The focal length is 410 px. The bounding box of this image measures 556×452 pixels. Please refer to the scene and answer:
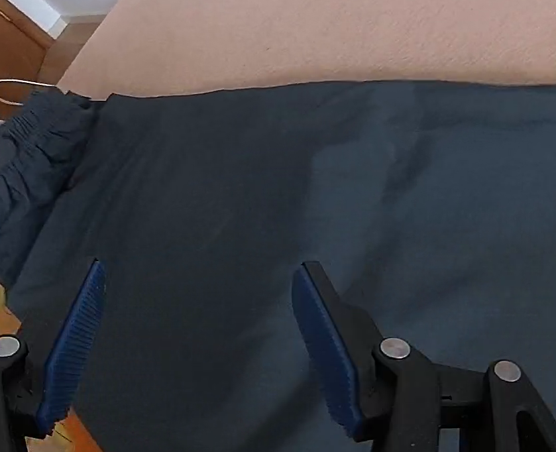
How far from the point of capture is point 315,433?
164mm

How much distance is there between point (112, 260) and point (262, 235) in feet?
0.355

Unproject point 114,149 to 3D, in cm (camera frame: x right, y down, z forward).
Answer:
(-12.3, -5.7, 29.2)

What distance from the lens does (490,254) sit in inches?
6.14

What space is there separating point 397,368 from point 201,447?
144 mm

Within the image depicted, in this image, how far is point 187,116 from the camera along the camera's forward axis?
0.879ft

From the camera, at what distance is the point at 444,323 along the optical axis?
0.516ft

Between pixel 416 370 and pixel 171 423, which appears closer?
pixel 416 370

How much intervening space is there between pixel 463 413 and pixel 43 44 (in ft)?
5.650

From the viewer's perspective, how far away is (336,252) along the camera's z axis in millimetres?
189

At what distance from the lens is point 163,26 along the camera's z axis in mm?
353

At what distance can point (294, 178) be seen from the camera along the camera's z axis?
0.696 ft

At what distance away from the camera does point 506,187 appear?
0.158 metres

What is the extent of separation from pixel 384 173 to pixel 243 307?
9.2cm

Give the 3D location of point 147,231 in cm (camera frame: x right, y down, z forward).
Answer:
(-8.0, 0.4, 24.6)

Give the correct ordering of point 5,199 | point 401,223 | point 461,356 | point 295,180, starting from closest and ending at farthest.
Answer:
point 461,356 → point 401,223 → point 295,180 → point 5,199

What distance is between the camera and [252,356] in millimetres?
189

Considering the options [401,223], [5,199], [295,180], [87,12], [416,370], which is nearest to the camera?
[416,370]

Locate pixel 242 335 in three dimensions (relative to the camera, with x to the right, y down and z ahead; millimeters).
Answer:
(-16, 53, 195)

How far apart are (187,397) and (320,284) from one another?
0.128m

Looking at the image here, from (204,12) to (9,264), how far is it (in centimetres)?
28.1

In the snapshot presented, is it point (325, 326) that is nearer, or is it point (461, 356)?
point (325, 326)

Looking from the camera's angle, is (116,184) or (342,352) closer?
(342,352)
